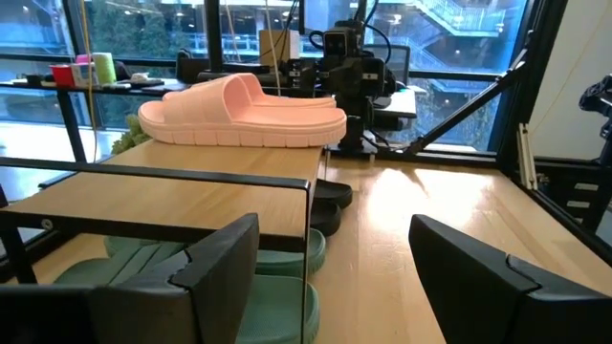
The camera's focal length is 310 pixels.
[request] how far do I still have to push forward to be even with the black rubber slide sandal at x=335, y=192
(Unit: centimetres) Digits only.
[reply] 36
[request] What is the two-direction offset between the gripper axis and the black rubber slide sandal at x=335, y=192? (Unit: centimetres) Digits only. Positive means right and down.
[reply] 3, 14
